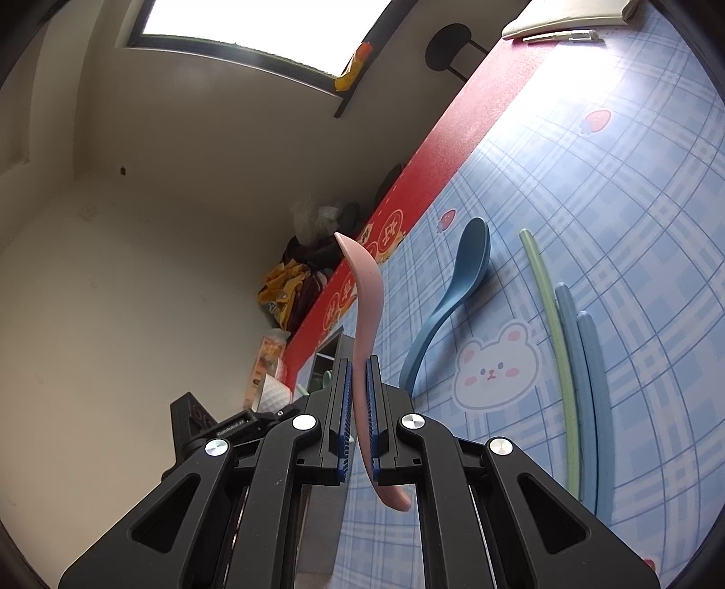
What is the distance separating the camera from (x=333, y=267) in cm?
113.0

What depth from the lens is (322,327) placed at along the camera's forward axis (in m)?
0.578

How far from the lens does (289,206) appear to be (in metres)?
1.304

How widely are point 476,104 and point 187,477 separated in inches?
17.40

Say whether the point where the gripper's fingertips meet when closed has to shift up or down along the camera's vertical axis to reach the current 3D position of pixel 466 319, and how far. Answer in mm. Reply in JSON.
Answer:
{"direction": "up", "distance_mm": 24}

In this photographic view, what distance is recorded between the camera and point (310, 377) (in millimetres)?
358

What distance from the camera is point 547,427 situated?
0.099 m

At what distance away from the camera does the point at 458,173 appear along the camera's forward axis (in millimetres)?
277

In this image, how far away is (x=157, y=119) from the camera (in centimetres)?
92.6

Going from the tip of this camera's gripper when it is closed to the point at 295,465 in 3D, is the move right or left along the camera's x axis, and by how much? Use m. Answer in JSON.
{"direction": "left", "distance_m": 0.018}

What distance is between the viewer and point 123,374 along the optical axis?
27.89 inches

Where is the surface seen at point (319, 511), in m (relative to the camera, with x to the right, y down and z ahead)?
(-0.036, 0.196, 0.207)

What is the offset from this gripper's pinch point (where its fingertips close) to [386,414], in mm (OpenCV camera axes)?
(8, 1, -41)

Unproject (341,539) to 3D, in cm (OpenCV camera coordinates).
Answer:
(-1.6, 23.0, 19.7)

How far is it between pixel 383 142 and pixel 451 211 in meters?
0.973

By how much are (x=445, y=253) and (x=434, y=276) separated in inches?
0.93

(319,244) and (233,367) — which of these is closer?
(233,367)

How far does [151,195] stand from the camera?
1207 mm

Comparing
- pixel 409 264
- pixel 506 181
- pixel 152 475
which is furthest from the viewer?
pixel 152 475

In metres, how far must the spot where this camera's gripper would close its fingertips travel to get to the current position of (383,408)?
0.040

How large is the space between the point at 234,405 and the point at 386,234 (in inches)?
32.17

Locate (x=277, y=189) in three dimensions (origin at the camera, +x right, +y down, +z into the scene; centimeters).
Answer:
(-39.1, -54.3, 124.1)

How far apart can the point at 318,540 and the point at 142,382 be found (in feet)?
2.970

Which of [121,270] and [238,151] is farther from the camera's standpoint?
[238,151]

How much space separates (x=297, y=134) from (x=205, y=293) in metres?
0.800

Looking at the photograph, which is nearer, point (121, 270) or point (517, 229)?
point (517, 229)

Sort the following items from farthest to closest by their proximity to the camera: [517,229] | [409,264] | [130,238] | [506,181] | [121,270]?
[130,238] → [121,270] → [409,264] → [506,181] → [517,229]
